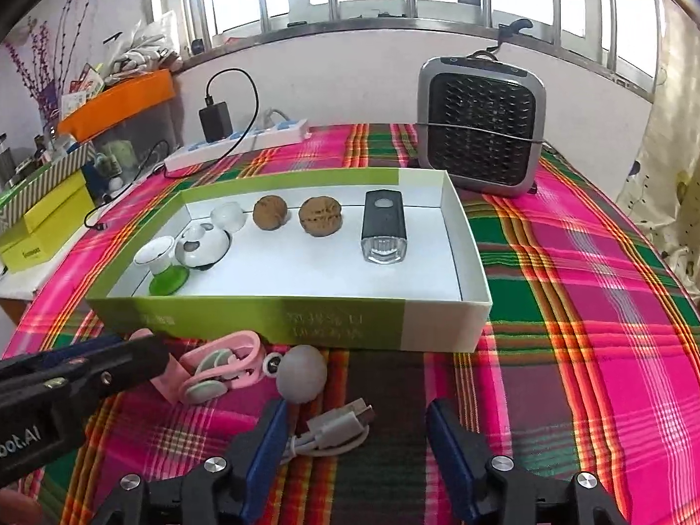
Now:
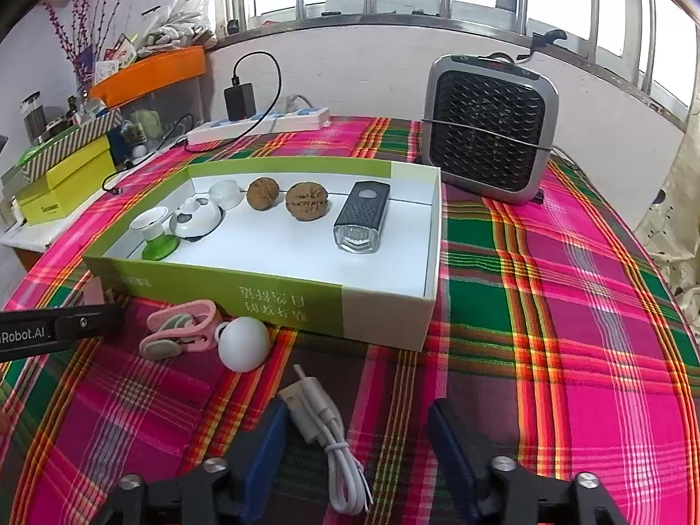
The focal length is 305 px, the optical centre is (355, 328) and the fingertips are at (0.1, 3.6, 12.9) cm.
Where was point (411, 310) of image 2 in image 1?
[466, 314]
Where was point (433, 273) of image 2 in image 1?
[477, 276]
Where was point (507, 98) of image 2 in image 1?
[500, 96]
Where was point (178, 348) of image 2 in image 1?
[224, 387]
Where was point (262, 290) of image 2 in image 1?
[314, 313]
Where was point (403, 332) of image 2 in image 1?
[458, 336]
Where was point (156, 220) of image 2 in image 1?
[164, 251]
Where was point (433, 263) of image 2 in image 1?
[473, 265]
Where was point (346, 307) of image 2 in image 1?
[405, 320]
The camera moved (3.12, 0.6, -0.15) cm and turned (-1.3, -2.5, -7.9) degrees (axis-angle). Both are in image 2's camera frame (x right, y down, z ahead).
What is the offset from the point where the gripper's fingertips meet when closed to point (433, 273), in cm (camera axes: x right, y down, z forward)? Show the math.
Same point in image 1: (477, 276)
Lens distortion: too large to triangulate
Depth by eye ≈ 12.7 cm
Right of the camera ≈ 3.4 cm
Down from the camera ≈ -2.4 cm
From the fingertips = (right, down, depth) - fingertips = (3.4, -2.4, 12.7) - (0.1, 3.6, 12.9) = (3.3, -6.0, -0.2) cm
Is that point where the fingertips would close? no
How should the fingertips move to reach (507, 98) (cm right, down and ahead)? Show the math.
Same point in image 1: (500, 96)
Lens distortion: too large to triangulate
Depth by eye ≈ 16.5 cm
Right of the camera ≈ 12.0 cm
Down from the camera ≈ -18.1 cm
From the fingertips = (right, down, depth) - fingertips = (12.0, -18.1, 16.5) - (0.1, 3.6, 12.9) = (11.9, -21.7, 3.6) cm
Is that point where the fingertips would close? no
